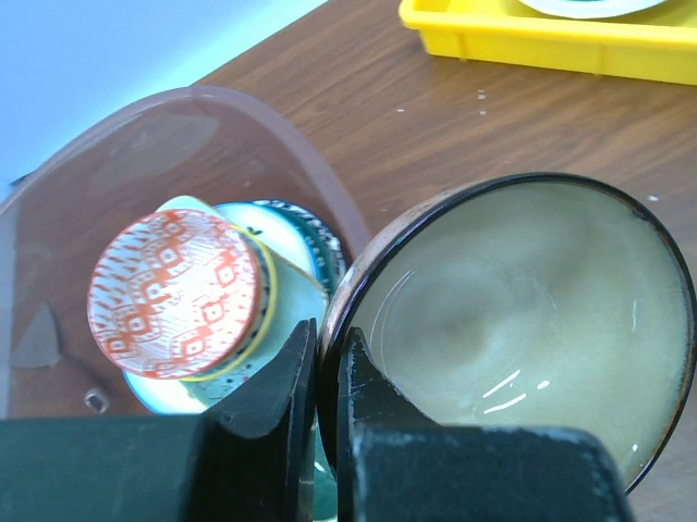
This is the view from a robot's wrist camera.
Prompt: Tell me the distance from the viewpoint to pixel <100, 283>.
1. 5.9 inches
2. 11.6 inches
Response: 2

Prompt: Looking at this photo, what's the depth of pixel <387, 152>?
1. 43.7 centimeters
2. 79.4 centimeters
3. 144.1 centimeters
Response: 1

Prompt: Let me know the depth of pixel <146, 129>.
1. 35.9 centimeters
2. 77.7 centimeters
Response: 1

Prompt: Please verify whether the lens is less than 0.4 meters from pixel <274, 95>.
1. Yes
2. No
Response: 2

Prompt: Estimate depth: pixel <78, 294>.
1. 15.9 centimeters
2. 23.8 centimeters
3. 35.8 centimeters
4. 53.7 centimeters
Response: 4

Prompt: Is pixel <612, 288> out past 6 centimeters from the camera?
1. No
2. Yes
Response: 2

